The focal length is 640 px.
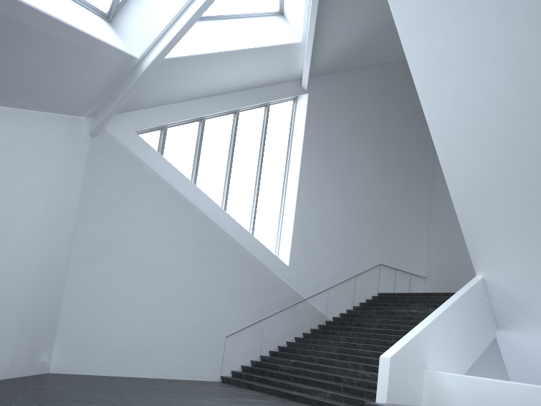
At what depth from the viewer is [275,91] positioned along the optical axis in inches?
798

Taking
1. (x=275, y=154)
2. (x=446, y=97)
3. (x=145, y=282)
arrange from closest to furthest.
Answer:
(x=446, y=97), (x=145, y=282), (x=275, y=154)

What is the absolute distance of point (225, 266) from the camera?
18254 mm

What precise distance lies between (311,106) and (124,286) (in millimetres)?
9341

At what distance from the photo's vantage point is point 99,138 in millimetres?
15489

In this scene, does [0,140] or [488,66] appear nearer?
[0,140]

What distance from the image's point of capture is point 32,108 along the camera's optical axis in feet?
39.7

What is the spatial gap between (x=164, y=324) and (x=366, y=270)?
30.6ft

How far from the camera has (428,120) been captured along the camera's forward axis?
47.9ft

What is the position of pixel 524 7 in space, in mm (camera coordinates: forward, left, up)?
(10559, -4175, 3200)

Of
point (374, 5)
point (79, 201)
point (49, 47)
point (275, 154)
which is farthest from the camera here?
point (275, 154)

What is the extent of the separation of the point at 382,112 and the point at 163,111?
34.8ft

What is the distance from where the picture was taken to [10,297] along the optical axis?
11.7 m

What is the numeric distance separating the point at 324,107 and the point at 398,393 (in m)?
11.9

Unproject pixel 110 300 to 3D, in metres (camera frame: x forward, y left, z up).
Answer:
(15.43, 3.90, -2.39)

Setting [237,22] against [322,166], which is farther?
[322,166]

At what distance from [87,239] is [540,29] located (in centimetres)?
1055

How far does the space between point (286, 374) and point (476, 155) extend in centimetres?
733

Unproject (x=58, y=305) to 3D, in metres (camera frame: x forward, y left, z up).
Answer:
(14.31, 4.80, -2.33)

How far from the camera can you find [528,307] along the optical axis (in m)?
16.5

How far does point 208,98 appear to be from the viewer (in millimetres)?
18162

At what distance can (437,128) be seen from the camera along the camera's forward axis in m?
14.5
